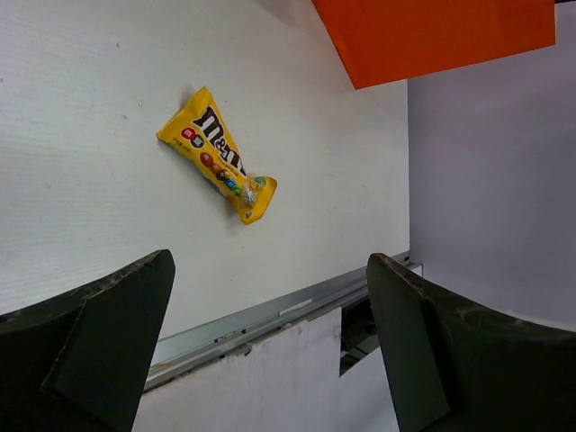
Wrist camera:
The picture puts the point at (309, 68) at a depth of 0.48 metres.
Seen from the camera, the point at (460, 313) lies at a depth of 0.08 metres.
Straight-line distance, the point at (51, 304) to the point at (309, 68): 0.47 metres.
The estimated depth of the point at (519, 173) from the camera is 0.72 metres.
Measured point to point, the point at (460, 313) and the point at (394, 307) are 0.03 metres apart.
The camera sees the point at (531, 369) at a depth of 0.05 metres.
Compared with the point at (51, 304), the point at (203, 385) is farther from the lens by 0.26 metres.
